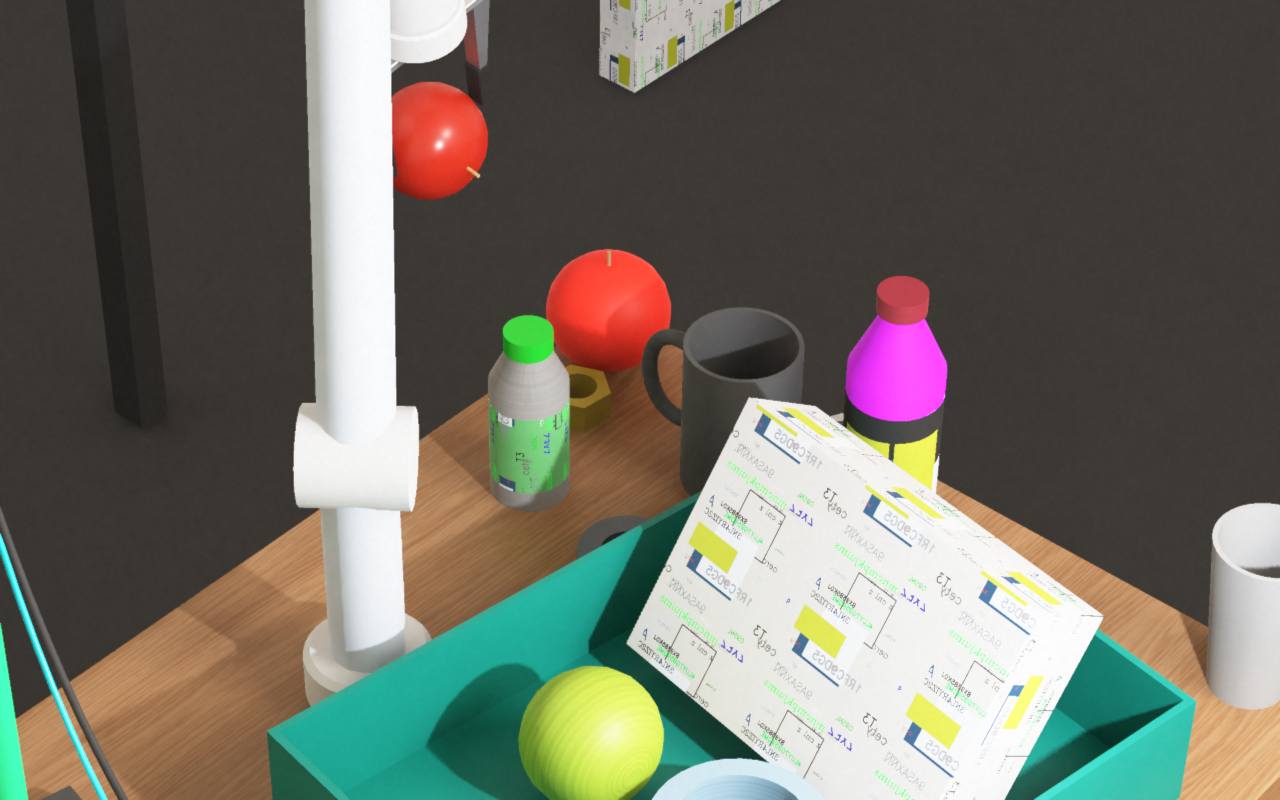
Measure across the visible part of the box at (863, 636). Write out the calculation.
Actual span: about 23.4 cm
Endpoints: (692, 511), (1027, 755)
Span in the image = sqrt((1027 - 692)^2 + (755 - 511)^2) = 414 px
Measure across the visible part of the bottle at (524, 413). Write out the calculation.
Actual span: about 4.8 cm
Endpoints: (488, 413), (569, 413)
Span in the image = 569 - 488 = 81 px
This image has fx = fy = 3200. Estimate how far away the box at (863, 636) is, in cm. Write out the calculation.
Depth = focal length * actual span / span in the image = 3200 * 23.4 / 414 = 180.9 cm
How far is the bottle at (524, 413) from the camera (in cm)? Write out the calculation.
Depth = focal length * actual span / span in the image = 3200 * 4.8 / 81 = 189.6 cm
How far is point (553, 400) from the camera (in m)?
1.902
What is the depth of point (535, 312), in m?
3.418
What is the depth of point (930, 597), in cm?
168.1
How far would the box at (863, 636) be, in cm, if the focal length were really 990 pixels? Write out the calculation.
Depth = focal length * actual span / span in the image = 990 * 23.4 / 414 = 56.0 cm
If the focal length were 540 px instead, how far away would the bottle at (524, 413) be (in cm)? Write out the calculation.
Depth = focal length * actual span / span in the image = 540 * 4.8 / 81 = 32.0 cm
